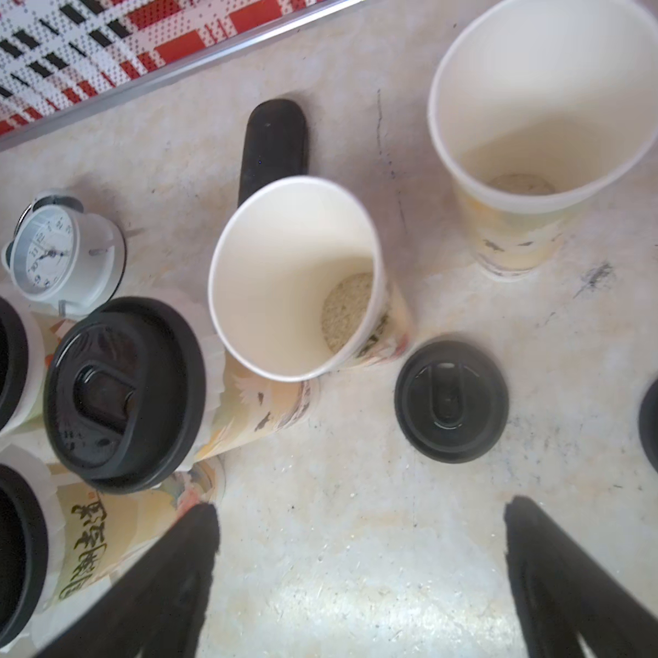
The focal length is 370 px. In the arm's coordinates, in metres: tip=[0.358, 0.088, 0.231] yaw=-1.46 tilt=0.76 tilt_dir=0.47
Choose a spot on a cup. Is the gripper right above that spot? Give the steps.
Cup: at (552, 90)
Going straight down, the gripper lands at: (441, 458)
Gap right in the image ~ 0.072 m
Gap up in the image ~ 0.171 m
Image right, in the arm's axes = (cos(yaw), sin(yaw)) = (cos(-1.46), sin(-1.46)) = (0.111, -0.994)
Image up, in the arm's axes = (-sin(yaw), cos(yaw)) = (0.994, 0.111)
Move = gap right * image right + gap up * image up = 0.072 * (0.111, -0.994) + 0.171 * (0.994, 0.111) = (0.178, -0.053) m
Target = tip + move = (0.358, 0.088) + (0.178, -0.053) = (0.536, 0.035) m
Distance to move = sqrt(0.178**2 + (-0.053)**2) = 0.186 m
Lined up (within 0.02 m)? 0.186 >= 0.02, so no
